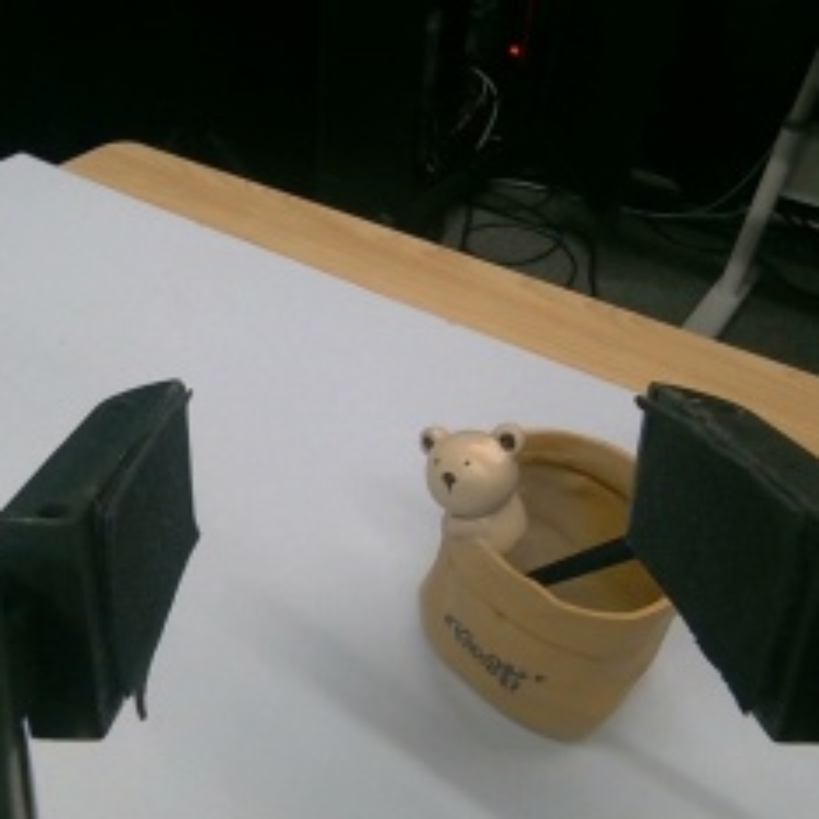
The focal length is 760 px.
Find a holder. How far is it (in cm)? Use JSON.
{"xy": [551, 607], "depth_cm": 21.2}
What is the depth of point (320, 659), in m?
0.28
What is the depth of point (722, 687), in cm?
27.2
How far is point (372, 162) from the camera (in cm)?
161.1
